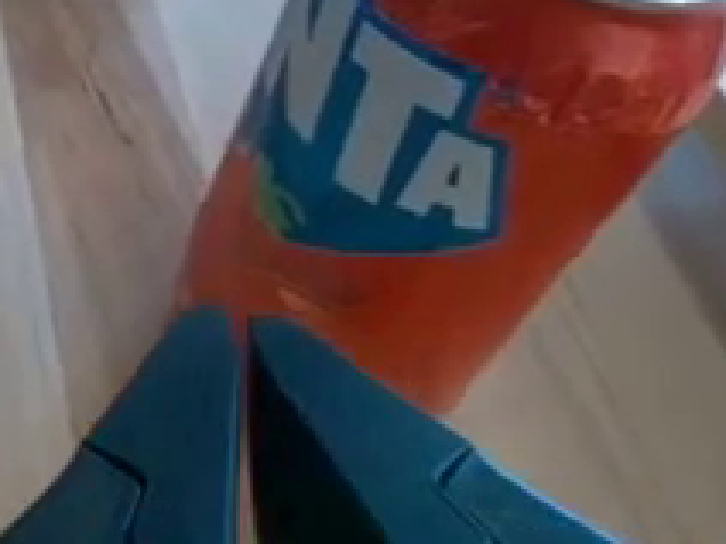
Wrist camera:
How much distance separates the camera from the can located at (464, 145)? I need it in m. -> 0.160
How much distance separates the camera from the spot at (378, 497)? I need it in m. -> 0.070
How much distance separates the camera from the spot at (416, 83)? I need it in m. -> 0.157
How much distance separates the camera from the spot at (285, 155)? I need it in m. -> 0.178
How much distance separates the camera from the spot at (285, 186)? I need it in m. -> 0.180
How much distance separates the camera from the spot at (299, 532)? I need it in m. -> 0.082
